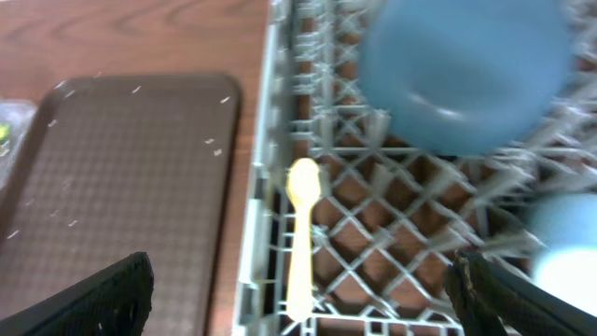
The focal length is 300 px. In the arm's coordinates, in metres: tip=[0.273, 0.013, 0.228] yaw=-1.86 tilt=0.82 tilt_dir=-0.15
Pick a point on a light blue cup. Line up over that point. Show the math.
Light blue cup: at (467, 61)
Where the gripper would land: (329, 285)
Error right in the picture ≈ 0.130 m
Error up in the picture ≈ 0.179 m
Picture right, in the arm's axes = (cos(yaw), sin(yaw)) = (cos(-1.86), sin(-1.86)) = (-0.285, -0.958)
Picture up, in the arm's axes = (-sin(yaw), cos(yaw)) = (0.958, -0.285)
Move = error right * picture right + error up * picture up = 0.130 * (-0.285, -0.958) + 0.179 * (0.958, -0.285) = (0.134, -0.176) m
Goal = tip + move = (0.273, 0.013) + (0.134, -0.176) = (0.407, -0.163) m
Distance to move = sqrt(0.134^2 + (-0.176)^2) = 0.221 m
Lined up before moving (within 0.02 m)? 0.221 >= 0.02, so no
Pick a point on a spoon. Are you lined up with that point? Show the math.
Spoon: at (303, 188)
Where the gripper would land: (329, 285)
Error right in the picture ≈ -0.023 m
Error up in the picture ≈ 0.095 m
Picture right, in the arm's axes = (cos(yaw), sin(yaw)) = (cos(-1.86), sin(-1.86)) = (-0.285, -0.958)
Picture up, in the arm's axes = (-sin(yaw), cos(yaw)) = (0.958, -0.285)
Move = error right * picture right + error up * picture up = -0.023 * (-0.285, -0.958) + 0.095 * (0.958, -0.285) = (0.098, -0.005) m
Goal = tip + move = (0.273, 0.013) + (0.098, -0.005) = (0.371, 0.008) m
Distance to move = sqrt(0.098^2 + (-0.005)^2) = 0.098 m
Lined up (within 0.02 m)? 0.098 >= 0.02, so no
